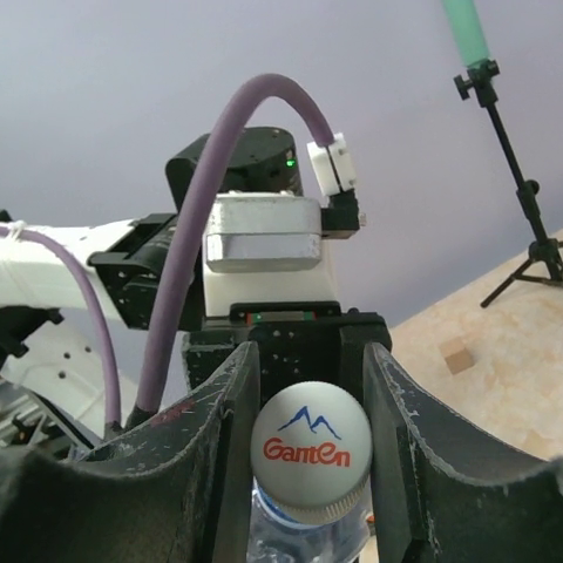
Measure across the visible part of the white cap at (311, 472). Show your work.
Physical span ≈ 3.2 cm
Edge pixels: (311, 381), (311, 523)
Apparent span = 523 - 381 = 142 px
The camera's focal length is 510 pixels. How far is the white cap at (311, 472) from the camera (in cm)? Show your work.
Depth = focal length * physical span / apparent span = 510 * 3.2 / 142 = 11.5 cm
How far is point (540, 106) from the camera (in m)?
0.780
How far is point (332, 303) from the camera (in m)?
0.228
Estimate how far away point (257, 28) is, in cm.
66.9
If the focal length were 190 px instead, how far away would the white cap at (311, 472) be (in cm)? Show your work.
Depth = focal length * physical span / apparent span = 190 * 3.2 / 142 = 4.3 cm
